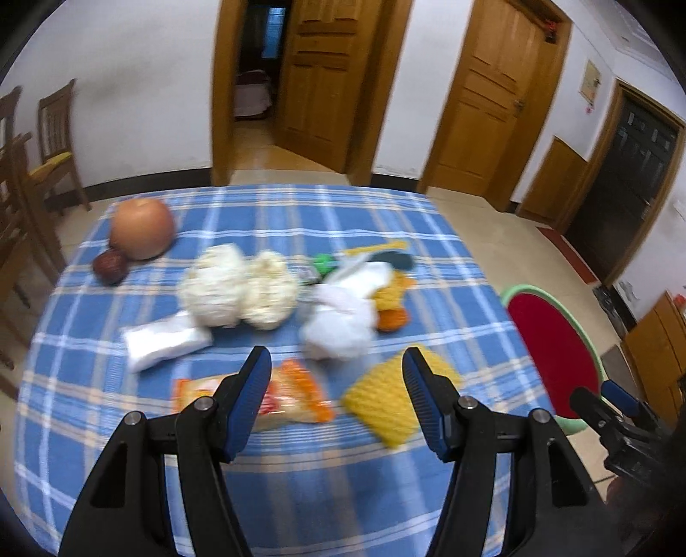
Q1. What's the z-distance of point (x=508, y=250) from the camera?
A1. About 1.52 m.

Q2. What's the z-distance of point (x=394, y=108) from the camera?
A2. About 1.25 m.

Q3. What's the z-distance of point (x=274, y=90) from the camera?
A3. About 2.69 m.

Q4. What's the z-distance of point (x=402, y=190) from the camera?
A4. About 1.69 m.

